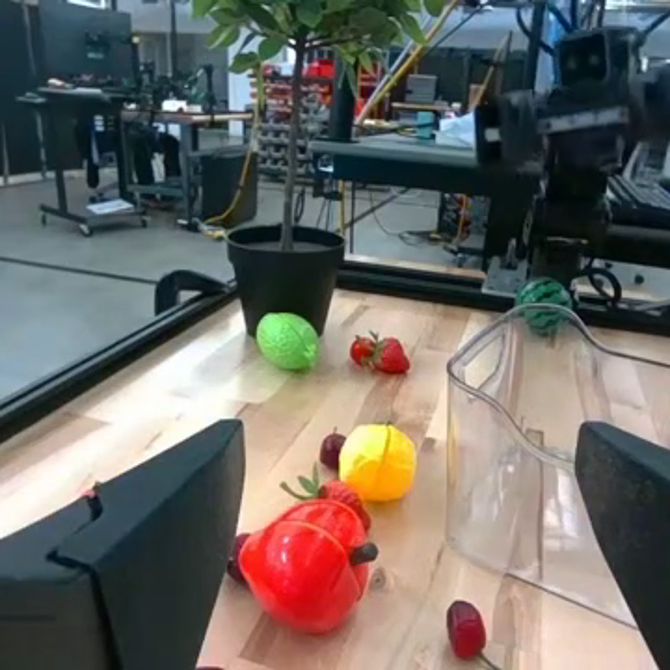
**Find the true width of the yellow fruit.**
It measures about 1.9 inches.

